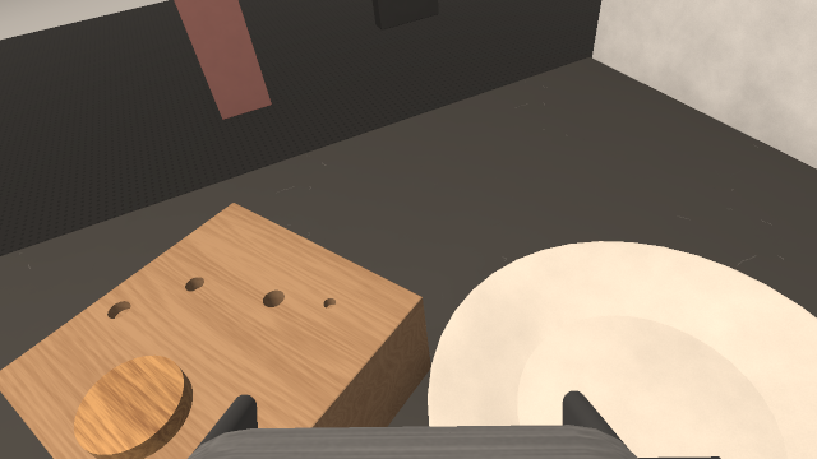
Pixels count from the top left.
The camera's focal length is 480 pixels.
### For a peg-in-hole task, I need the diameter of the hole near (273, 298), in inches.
0.5 inches

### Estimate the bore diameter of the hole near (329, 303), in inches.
0.3 inches

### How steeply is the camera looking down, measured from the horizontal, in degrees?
43 deg

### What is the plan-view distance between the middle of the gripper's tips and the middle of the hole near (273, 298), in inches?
5.9 inches

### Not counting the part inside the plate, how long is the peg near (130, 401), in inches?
0.4 inches

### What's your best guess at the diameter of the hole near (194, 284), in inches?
0.4 inches

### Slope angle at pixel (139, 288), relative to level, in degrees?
0 deg

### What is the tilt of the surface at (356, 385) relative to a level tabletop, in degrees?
89 deg

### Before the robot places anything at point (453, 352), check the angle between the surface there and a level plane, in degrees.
24 deg

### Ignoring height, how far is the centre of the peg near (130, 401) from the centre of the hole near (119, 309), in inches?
3.0 inches

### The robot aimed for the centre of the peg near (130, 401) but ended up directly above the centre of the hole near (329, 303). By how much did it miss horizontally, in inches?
4.1 inches

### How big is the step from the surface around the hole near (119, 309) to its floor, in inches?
0.3 inches

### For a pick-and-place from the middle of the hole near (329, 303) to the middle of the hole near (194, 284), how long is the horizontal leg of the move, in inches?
3.4 inches

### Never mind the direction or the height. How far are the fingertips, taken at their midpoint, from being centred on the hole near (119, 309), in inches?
8.5 inches

